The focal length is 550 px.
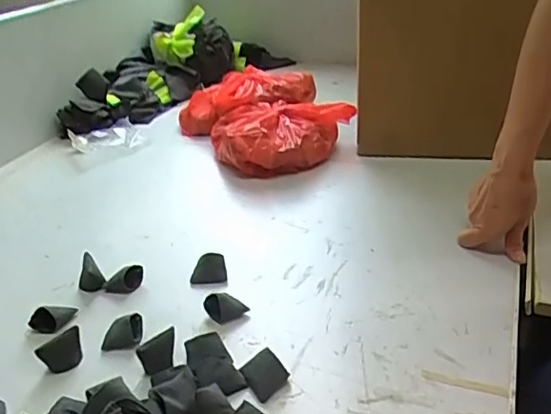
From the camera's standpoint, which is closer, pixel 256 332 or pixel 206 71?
pixel 256 332

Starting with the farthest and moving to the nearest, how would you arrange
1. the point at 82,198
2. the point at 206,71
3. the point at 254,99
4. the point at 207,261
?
the point at 206,71 > the point at 254,99 > the point at 82,198 > the point at 207,261

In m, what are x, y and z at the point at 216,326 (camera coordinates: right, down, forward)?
(-0.063, 0.129, 0.596)

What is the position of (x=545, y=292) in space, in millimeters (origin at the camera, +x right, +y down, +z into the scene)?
(291, 92, 596)

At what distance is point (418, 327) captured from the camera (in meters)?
0.58

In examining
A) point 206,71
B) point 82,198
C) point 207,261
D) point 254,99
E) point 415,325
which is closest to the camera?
point 415,325

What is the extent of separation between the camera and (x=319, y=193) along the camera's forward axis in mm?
827

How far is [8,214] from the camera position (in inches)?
32.15

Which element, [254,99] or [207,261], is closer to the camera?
[207,261]

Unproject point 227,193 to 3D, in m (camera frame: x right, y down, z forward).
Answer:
(-0.075, -0.022, 0.867)

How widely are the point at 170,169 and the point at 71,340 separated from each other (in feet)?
1.48

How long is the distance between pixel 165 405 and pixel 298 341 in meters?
0.15

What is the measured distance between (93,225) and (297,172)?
0.32 meters

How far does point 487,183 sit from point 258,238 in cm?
29.2

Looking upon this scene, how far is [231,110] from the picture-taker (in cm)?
101.3

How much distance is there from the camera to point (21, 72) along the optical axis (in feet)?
3.38

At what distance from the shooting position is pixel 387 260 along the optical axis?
2.213 ft

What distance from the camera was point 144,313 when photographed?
64.3 cm

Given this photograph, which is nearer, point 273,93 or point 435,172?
point 435,172

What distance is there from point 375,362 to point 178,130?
676 mm

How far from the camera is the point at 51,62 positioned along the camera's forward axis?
1.04 m

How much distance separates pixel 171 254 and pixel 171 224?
67mm

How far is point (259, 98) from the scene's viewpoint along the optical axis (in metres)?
1.02
